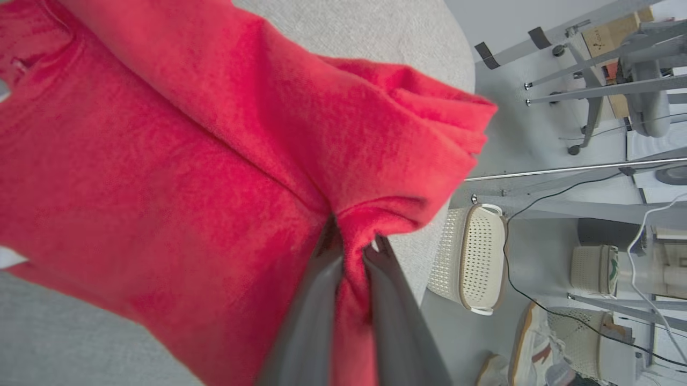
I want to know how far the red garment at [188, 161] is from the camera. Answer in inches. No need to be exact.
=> About 4 in
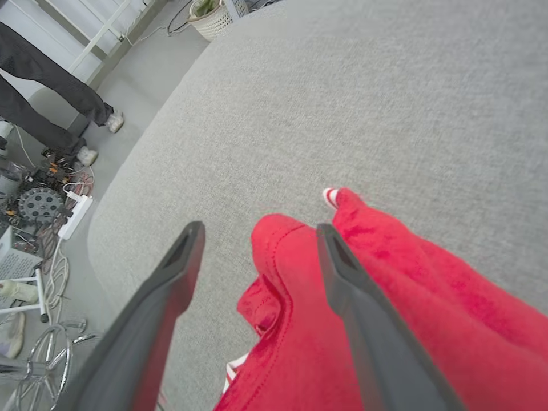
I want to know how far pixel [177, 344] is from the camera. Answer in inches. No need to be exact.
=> About 9 in
